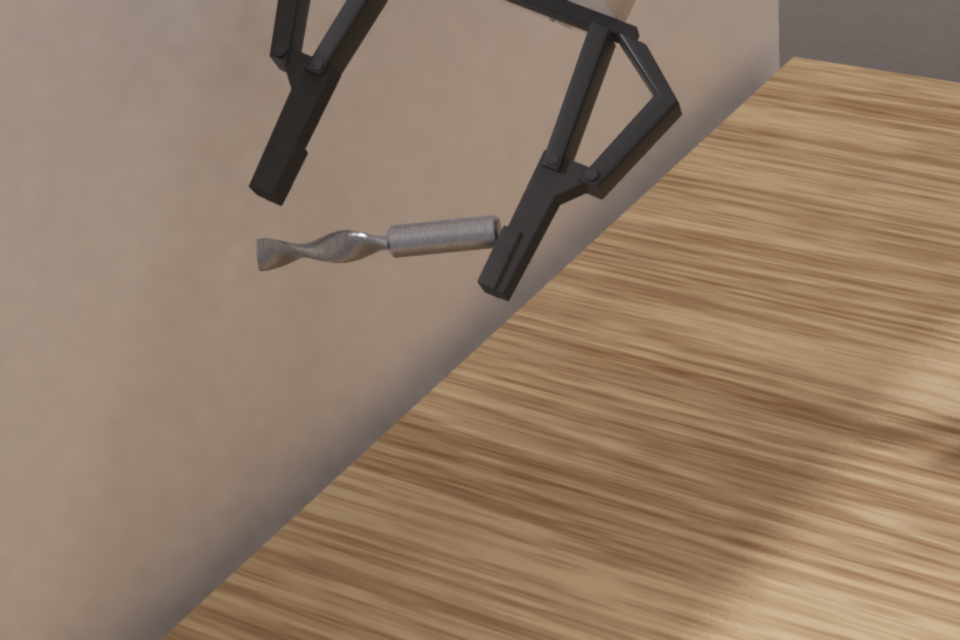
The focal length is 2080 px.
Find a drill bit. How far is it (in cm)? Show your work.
Pixel: (394, 241)
Endpoints: (257, 255), (500, 230)
Size in pixels = sqrt((500 - 257)^2 + (255 - 230)^2) = 244 px
Actual size: about 8.9 cm
Depth = focal length * actual size / size in pixels = 2080 * 8.9 / 244 = 75.9 cm
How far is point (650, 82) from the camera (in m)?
0.727
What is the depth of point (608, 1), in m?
0.728
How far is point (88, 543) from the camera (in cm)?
78.2
